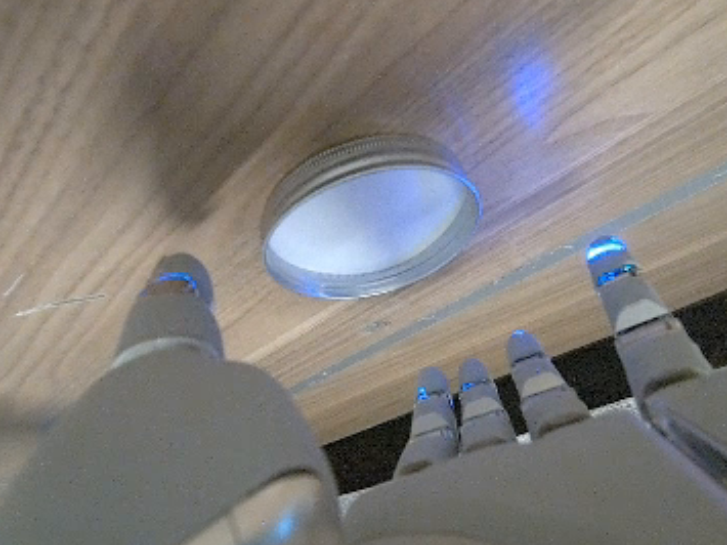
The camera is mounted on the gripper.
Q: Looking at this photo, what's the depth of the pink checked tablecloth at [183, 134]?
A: This photo doesn't show any pink checked tablecloth.
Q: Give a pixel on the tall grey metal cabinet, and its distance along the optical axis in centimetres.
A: I can't see the tall grey metal cabinet here.
